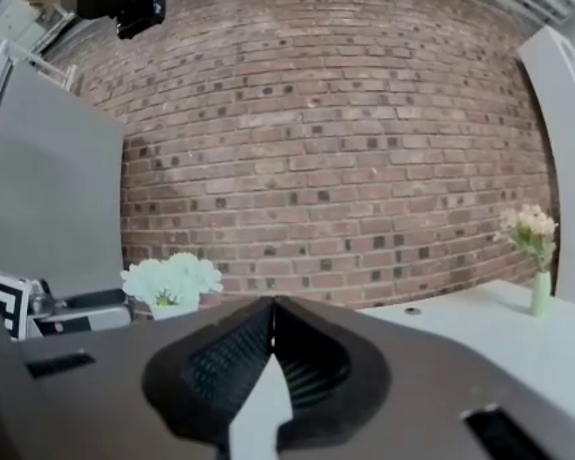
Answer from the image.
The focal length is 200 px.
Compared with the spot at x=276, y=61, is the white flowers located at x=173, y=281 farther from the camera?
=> nope
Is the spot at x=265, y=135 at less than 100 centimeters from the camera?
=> yep
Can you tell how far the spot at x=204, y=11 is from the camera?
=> 60.4 centimeters
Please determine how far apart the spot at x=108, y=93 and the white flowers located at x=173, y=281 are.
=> 113.2 centimeters
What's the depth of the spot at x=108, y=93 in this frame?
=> 66.1 centimeters
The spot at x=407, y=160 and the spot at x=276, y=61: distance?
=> 64.5 centimeters
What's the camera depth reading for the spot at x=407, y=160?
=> 66.1 centimeters
